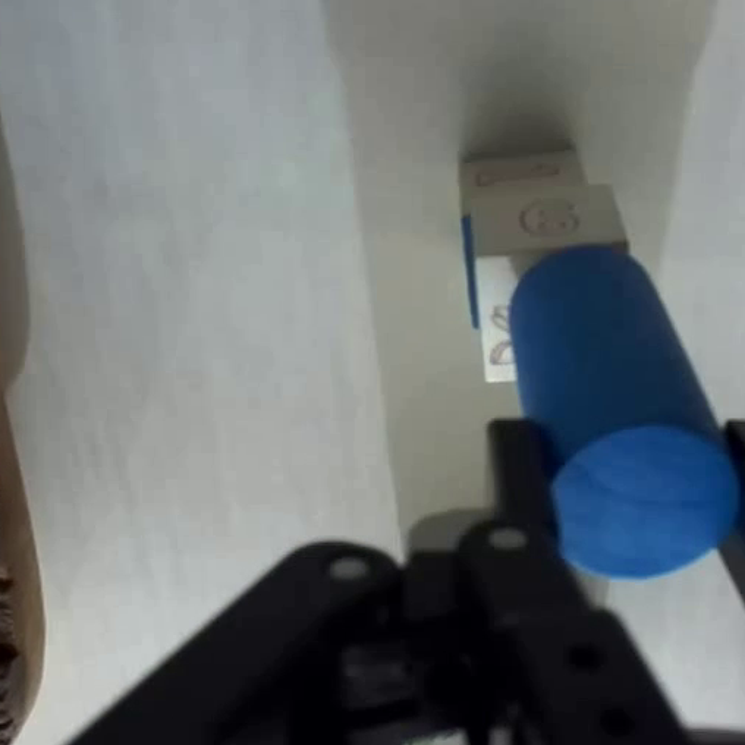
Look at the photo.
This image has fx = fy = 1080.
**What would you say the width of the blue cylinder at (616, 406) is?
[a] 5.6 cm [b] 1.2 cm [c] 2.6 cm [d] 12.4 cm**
c

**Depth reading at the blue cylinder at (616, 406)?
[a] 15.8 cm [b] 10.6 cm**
a

